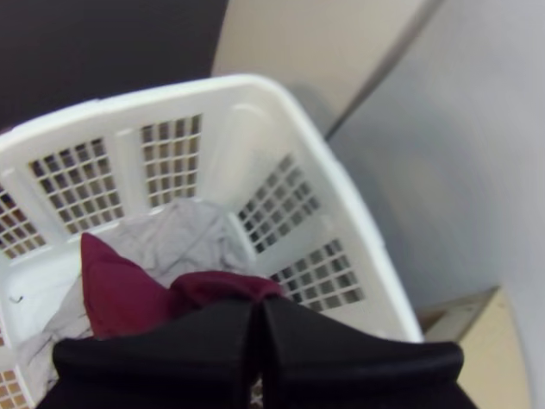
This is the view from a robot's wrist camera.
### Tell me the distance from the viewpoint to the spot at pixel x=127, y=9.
598 millimetres

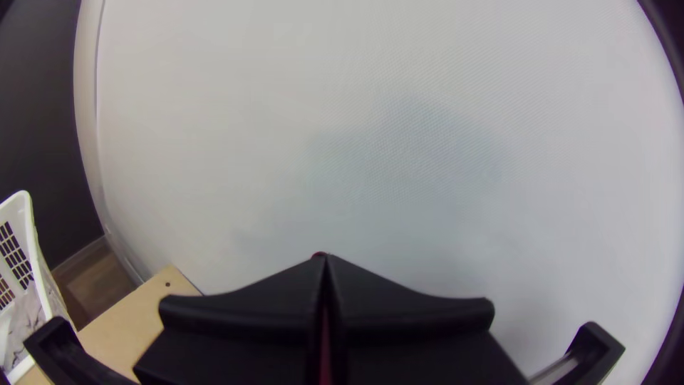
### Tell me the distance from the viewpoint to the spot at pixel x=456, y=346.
36 millimetres

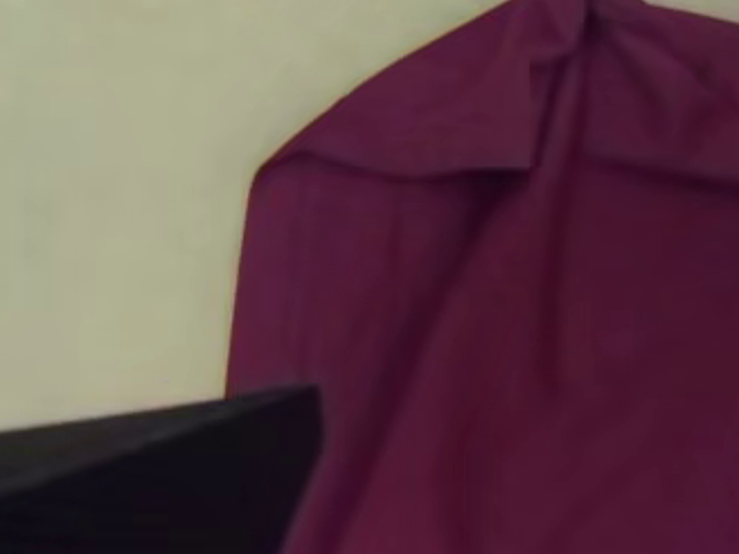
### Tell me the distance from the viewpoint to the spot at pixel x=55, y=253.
232 millimetres

